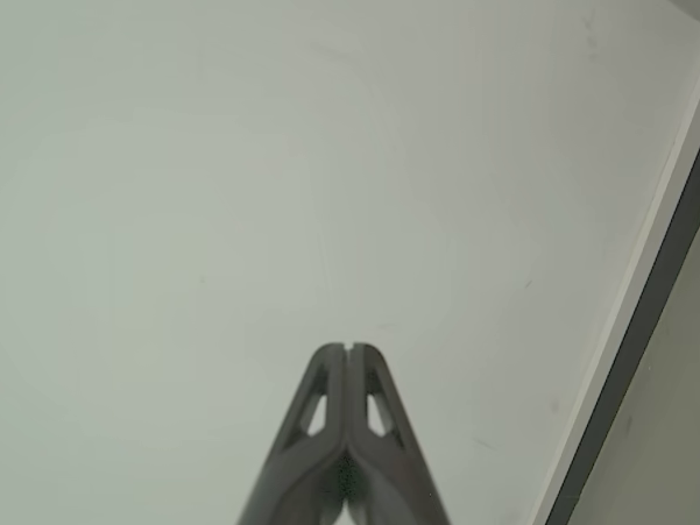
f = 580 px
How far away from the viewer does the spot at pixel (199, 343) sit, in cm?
74 centimeters

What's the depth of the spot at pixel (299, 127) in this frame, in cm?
63 centimeters

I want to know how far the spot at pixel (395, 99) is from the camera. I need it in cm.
62 centimeters

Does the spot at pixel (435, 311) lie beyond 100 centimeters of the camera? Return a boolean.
false

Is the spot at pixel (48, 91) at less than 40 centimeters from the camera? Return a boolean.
false

